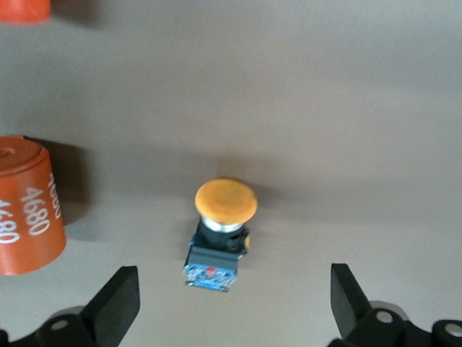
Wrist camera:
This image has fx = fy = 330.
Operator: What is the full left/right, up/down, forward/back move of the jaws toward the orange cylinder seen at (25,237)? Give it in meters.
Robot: left 0.134 m, up 0.004 m and forward 0.038 m
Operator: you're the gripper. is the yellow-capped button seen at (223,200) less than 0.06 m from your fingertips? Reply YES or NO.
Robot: YES
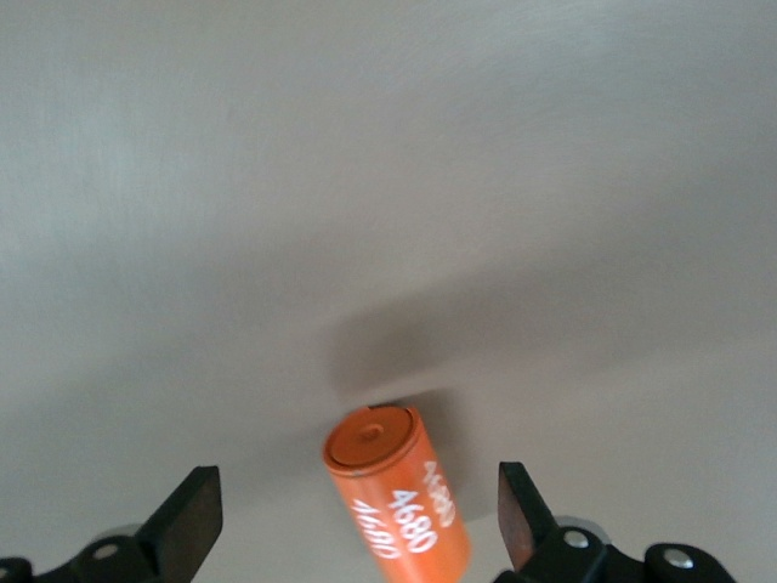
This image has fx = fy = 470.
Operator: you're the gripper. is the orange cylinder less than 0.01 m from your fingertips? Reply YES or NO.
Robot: NO
